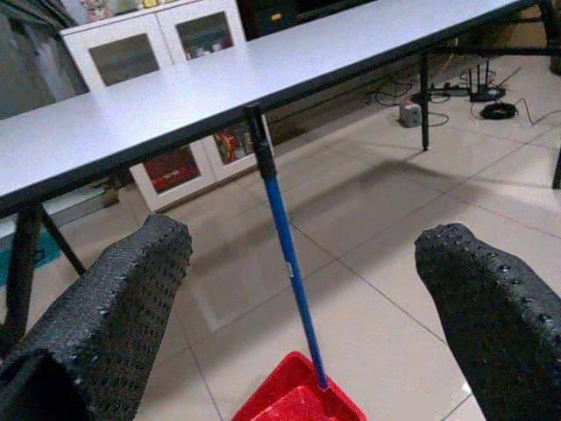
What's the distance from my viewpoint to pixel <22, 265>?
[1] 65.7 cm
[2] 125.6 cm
1
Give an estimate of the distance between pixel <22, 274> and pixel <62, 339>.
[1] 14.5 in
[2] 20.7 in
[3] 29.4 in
3
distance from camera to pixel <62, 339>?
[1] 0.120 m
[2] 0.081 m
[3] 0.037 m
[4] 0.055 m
4
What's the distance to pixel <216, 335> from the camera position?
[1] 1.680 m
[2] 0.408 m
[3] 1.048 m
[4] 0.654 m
3
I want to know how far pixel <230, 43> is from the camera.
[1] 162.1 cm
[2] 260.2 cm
1
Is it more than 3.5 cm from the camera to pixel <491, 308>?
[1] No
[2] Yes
2
